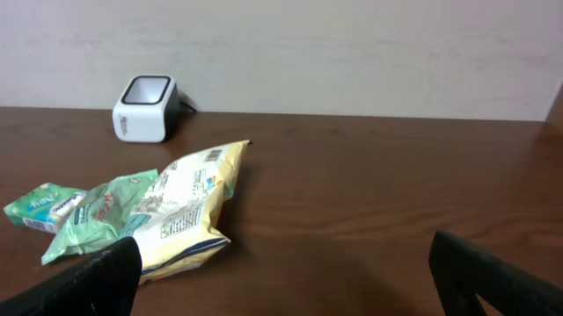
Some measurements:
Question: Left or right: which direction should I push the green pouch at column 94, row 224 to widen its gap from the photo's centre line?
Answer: left

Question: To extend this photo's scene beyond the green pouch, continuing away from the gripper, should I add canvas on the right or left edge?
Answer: left

